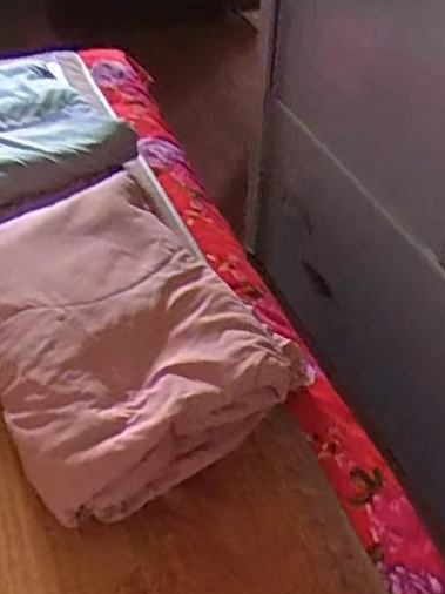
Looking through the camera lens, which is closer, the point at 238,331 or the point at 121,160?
the point at 238,331

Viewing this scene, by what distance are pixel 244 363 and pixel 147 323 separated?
139 mm

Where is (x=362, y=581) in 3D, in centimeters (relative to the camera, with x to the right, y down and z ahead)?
(15.7, 32.0, 76.4)

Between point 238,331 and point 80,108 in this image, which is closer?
point 238,331

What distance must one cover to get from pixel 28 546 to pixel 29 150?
0.693 meters

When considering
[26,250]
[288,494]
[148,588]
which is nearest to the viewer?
[148,588]

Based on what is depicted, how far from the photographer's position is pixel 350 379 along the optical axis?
5.782ft

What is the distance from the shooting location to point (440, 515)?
140.6 cm

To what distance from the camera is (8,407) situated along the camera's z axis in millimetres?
856

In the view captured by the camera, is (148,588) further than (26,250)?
No

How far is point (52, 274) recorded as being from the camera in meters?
0.955

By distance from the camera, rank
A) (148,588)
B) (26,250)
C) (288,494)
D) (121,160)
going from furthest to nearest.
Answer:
(121,160) > (26,250) > (288,494) > (148,588)

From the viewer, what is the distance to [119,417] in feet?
2.660

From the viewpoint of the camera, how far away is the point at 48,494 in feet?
2.577

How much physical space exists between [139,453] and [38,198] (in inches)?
21.19

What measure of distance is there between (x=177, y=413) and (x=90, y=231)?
32.6cm

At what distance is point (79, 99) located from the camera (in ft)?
4.464

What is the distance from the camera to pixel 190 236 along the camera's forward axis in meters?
1.189

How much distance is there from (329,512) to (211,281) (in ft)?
1.101

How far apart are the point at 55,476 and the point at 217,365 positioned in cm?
23.0

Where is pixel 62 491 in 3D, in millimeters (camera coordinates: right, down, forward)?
(-183, 223, 781)

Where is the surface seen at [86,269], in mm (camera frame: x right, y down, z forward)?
(-189, -38, 968)

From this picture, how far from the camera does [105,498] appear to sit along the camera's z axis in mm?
795
